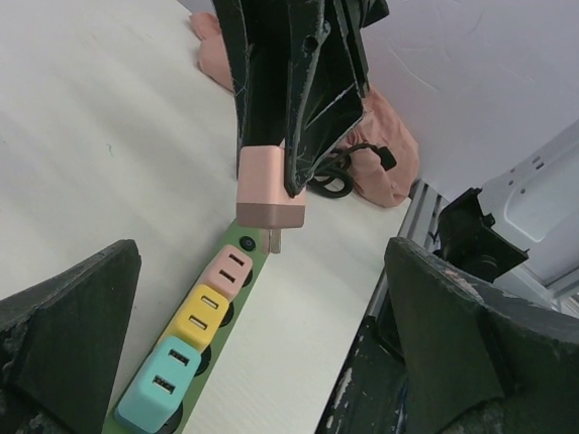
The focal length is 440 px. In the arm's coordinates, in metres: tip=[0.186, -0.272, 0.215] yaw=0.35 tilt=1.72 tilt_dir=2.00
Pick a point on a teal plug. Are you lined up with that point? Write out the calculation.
Teal plug: at (152, 399)
Where the gripper would land if lowered vertically: (143, 397)
Error right in the picture ≈ 0.004 m
Error up in the picture ≈ 0.000 m
Picture right, in the arm's axes = (cos(yaw), sin(yaw)) = (cos(0.35), sin(0.35)) = (0.939, 0.343)
Picture up, in the arm's axes = (-sin(yaw), cos(yaw)) = (-0.343, 0.939)
Move = error right × picture right + error up × picture up = 0.004 × (0.939, 0.343) + 0.000 × (-0.343, 0.939) = (0.004, 0.001) m
Goal = tip + move = (0.186, -0.272) + (0.004, 0.001) = (0.190, -0.271) m
Distance to move = √(0.004² + 0.001²) = 0.004 m
Lined up (within 0.02 m)? 0.004 < 0.02, so yes
